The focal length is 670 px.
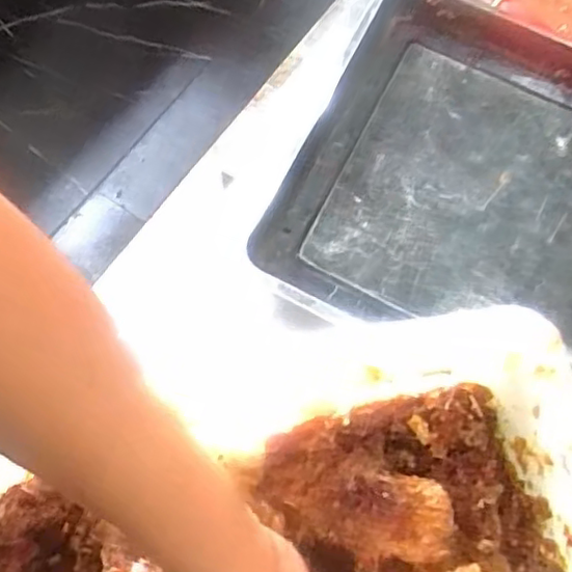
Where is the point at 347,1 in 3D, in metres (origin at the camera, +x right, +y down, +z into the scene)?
(0.145, -0.672, 1.545)

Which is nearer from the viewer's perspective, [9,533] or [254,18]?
[9,533]

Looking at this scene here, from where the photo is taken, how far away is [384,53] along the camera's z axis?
0.714 meters

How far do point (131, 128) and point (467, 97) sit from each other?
1096 mm

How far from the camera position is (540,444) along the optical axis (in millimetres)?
450

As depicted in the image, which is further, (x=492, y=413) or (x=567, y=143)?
(x=567, y=143)

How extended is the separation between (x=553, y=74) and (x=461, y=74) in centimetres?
8.7

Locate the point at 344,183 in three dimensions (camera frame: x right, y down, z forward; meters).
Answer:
(0.054, -0.098, 0.632)

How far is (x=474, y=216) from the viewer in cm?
63.6

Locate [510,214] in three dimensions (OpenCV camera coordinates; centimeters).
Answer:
(20.9, -6.8, 63.7)

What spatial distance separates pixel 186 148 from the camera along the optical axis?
151.0 cm

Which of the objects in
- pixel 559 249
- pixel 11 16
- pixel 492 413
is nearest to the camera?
pixel 492 413

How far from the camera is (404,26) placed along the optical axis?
69.6cm

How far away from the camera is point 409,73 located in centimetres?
68.4

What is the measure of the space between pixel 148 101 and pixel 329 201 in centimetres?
109.0

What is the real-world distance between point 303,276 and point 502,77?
0.291m

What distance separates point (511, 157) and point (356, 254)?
0.609ft

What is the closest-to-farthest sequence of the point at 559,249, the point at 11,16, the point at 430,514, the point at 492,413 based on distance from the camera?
1. the point at 430,514
2. the point at 492,413
3. the point at 559,249
4. the point at 11,16

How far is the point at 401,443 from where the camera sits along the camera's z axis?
0.500m

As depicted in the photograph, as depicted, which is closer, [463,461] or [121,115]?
[463,461]

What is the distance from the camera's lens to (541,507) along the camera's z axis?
1.537 feet

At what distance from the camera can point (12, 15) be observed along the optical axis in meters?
1.554

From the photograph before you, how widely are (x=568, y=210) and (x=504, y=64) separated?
0.522ft
